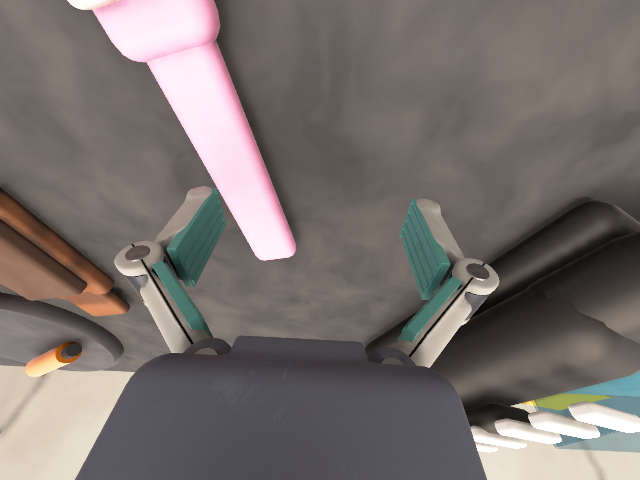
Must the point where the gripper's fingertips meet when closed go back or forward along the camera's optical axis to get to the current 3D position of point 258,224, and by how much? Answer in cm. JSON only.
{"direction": "forward", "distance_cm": 4.6}

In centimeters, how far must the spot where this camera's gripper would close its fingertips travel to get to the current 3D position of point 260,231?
6.5

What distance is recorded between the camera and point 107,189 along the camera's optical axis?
18.7 centimetres

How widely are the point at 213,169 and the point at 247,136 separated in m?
0.030

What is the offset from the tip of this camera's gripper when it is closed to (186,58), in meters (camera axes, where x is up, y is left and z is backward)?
(0.067, 0.057, 0.020)

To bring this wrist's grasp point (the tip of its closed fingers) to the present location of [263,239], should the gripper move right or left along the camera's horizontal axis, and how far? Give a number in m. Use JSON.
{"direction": "left", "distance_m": 0.039}

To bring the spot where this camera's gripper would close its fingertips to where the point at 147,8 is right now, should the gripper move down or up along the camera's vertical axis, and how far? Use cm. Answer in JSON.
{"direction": "up", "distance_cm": 7.5}

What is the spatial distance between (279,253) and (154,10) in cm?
14.7

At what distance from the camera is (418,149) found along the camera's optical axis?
0.159m

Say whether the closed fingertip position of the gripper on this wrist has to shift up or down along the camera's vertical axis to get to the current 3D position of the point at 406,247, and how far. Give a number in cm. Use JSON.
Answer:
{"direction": "down", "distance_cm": 1.9}

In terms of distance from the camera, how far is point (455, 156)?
0.529 feet

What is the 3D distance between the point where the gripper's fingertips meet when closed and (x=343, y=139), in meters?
0.054

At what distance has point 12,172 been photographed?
0.589 ft

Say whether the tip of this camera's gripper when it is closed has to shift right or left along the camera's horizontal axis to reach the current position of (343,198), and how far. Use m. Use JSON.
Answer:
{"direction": "right", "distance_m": 0.020}

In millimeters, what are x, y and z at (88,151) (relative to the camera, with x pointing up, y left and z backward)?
(58, 152, -167)

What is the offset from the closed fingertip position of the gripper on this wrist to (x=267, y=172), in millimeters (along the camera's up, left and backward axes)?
(29, 31, -29)

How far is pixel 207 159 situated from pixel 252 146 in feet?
0.091

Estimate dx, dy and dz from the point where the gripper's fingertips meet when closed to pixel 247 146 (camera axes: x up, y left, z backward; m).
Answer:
(0.038, 0.038, -0.010)

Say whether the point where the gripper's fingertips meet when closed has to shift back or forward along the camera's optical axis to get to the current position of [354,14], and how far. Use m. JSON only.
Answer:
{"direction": "back", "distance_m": 0.019}

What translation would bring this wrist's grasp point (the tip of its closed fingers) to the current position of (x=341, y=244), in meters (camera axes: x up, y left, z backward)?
(-0.019, -0.022, -0.082)
